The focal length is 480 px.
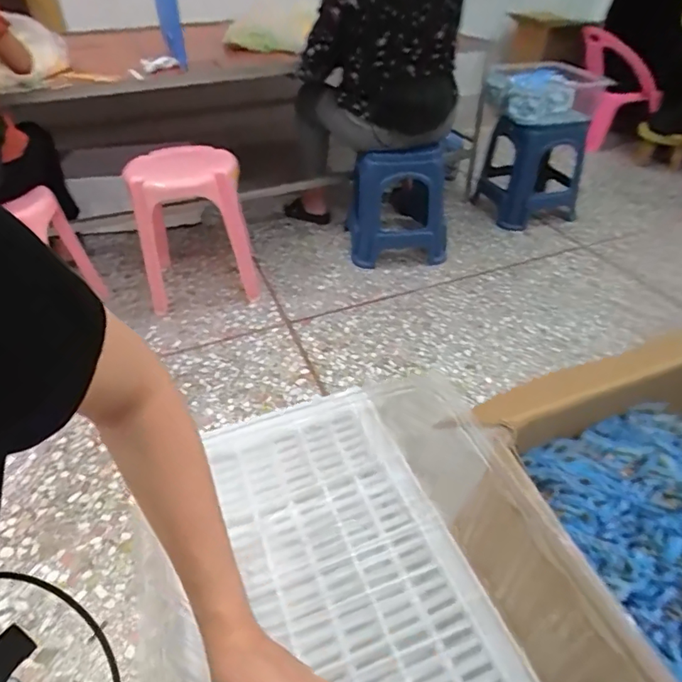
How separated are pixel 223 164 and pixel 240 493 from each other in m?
1.111

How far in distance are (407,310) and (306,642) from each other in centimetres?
118.2

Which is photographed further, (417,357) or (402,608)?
(417,357)

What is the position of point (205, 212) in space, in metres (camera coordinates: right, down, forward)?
(-0.549, -0.521, 1.950)

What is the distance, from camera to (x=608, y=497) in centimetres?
53.8

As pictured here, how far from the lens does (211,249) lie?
6.277 ft

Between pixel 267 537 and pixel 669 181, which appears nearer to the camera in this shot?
pixel 267 537

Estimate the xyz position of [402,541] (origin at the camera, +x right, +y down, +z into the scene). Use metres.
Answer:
(0.072, 0.232, 0.558)

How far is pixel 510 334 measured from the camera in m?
1.459

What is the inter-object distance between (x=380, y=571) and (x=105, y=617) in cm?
62.8

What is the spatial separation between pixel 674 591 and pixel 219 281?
1.500 m

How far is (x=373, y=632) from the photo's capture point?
0.491 m

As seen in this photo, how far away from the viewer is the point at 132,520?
1.023 m

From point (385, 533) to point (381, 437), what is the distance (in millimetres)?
135

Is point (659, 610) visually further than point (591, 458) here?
No

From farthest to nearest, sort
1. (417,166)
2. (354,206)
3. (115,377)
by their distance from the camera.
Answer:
1. (354,206)
2. (417,166)
3. (115,377)

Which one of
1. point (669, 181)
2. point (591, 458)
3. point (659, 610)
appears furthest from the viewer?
point (669, 181)

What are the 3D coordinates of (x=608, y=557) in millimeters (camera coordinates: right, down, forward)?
(273, 221, 491)

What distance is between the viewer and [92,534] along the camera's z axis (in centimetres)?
98.6

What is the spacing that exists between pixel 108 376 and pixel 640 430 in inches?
23.38

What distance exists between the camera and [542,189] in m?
2.082

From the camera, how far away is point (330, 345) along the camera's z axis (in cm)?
143.3

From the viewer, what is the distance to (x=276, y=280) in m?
1.705
